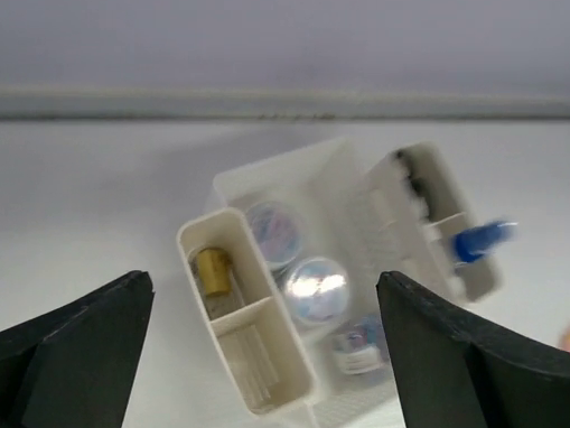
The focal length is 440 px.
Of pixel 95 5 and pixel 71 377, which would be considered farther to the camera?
pixel 95 5

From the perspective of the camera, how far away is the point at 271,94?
495mm

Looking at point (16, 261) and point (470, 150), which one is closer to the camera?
point (16, 261)

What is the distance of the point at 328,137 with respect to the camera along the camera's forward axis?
1.629ft

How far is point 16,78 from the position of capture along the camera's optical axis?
0.407 m

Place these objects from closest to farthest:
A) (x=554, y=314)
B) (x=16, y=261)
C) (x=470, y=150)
(x=16, y=261), (x=554, y=314), (x=470, y=150)

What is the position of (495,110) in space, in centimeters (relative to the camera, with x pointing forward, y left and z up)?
(59.0, -28.1, 13.8)

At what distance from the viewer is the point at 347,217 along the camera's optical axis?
0.387 metres

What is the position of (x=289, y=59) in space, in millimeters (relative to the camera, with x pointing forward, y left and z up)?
(447, -4, 155)

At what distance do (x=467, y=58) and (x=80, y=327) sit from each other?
0.505 meters

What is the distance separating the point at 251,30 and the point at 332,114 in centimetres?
15.1

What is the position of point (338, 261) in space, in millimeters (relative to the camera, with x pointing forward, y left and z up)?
(417, -51, -45)

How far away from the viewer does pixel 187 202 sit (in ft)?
1.402

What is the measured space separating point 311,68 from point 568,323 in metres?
0.406

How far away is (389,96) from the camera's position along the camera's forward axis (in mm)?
536

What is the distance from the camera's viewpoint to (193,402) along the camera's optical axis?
14.50 inches

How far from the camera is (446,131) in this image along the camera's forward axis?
54.4 centimetres

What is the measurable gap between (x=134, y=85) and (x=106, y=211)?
133mm

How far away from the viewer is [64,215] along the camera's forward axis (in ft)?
1.291

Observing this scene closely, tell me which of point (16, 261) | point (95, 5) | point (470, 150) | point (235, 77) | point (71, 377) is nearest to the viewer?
point (71, 377)

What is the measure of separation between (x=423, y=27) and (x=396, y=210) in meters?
0.210

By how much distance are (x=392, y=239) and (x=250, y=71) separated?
232mm

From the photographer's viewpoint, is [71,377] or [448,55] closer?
[71,377]
